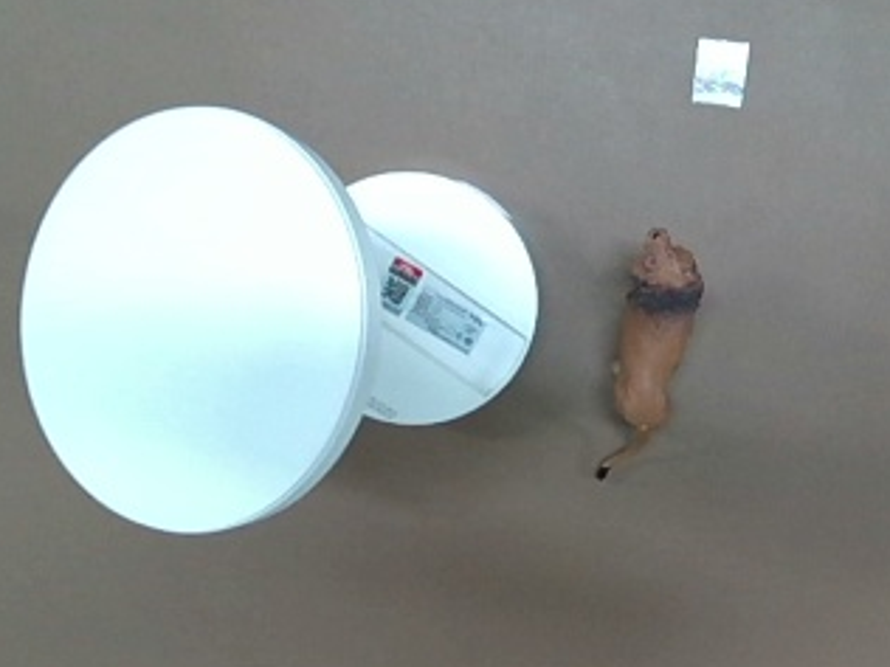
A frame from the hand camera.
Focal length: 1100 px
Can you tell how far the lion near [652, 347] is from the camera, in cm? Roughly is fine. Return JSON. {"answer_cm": 49}
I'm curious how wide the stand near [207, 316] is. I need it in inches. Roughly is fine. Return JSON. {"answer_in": 4}
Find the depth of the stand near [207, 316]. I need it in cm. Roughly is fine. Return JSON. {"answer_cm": 29}
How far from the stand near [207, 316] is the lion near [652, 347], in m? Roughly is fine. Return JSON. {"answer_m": 0.24}
